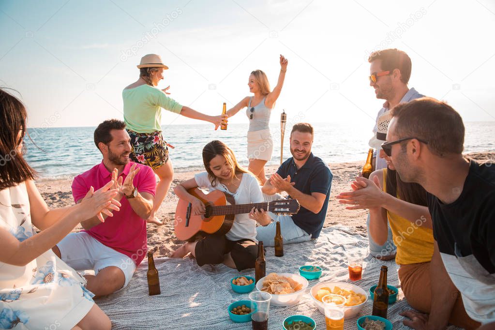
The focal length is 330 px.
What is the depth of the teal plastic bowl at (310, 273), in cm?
361.5
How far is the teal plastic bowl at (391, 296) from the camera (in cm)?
301.1
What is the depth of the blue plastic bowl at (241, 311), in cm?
283.8
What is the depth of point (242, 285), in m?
3.371
